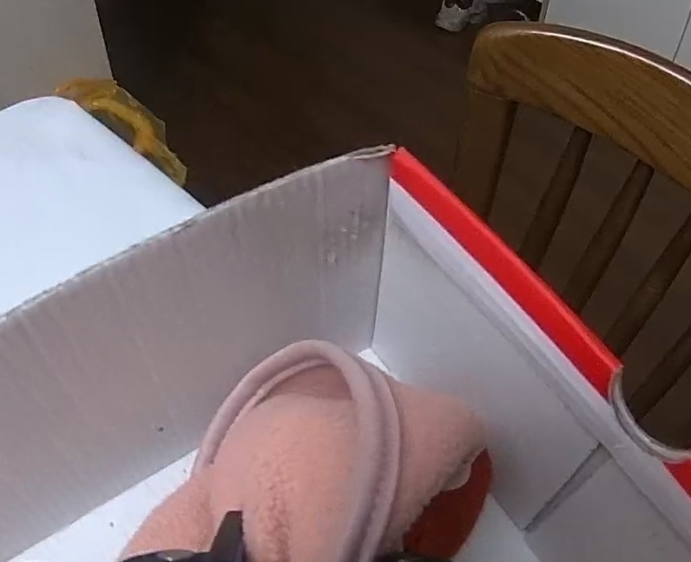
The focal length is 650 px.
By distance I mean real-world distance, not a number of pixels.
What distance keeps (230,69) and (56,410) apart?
1676 mm

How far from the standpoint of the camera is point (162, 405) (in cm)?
20.5

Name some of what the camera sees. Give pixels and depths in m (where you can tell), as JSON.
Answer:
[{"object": "orange knotted cloth", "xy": [452, 507]}, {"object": "pink fleece cloth", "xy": [309, 481], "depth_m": 0.120}]

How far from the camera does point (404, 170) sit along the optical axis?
186 millimetres

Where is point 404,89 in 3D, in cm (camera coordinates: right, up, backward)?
(16.0, 51.4, -168.3)

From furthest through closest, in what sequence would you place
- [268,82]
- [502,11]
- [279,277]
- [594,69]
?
[502,11]
[268,82]
[594,69]
[279,277]

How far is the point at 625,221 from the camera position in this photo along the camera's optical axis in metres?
0.483

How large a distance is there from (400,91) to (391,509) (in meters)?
1.659

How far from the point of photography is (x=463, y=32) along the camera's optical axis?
189.8 centimetres

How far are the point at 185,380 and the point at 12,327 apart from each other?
0.069m

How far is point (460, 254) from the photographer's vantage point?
0.585ft

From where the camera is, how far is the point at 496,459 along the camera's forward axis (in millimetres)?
208

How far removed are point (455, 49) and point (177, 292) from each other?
6.065 feet

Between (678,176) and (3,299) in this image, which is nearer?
(3,299)

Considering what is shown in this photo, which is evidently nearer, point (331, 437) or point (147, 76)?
point (331, 437)

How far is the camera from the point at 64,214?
317 mm

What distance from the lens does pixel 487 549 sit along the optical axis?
0.216 meters

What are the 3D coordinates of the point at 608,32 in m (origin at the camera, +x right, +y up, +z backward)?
(0.721, 0.699, -1.587)
